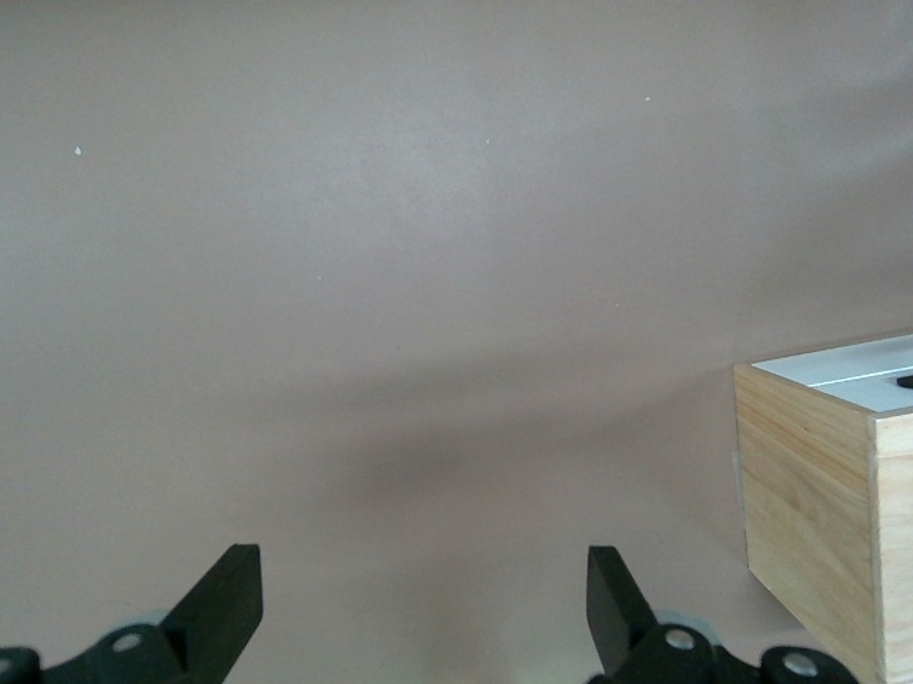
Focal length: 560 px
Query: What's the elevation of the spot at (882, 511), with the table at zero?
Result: It's 190 millimeters up.
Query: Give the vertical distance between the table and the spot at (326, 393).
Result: It's 0 millimeters up.
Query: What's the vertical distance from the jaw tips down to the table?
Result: The drop is 430 millimeters.
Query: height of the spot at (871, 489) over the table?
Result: It's 185 millimeters up.
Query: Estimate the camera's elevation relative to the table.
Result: The camera is at 580 millimeters.
